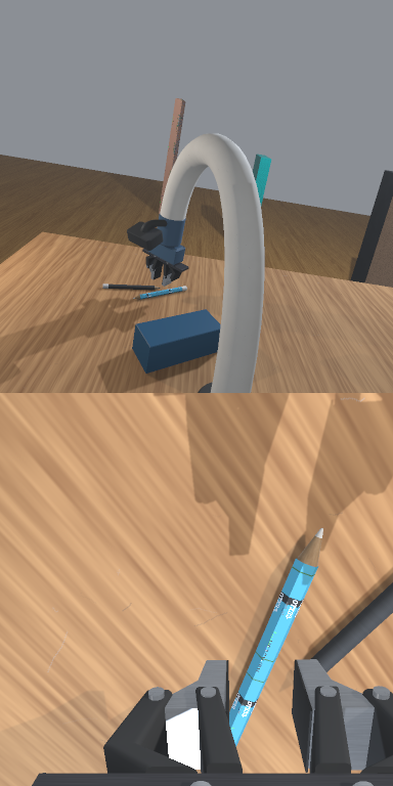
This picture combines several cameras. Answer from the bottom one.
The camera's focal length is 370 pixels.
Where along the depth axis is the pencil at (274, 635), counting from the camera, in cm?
16.0
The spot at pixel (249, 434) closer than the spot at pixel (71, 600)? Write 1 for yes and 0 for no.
1
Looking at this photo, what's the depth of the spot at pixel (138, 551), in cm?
16.0
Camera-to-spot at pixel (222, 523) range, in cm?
15.4
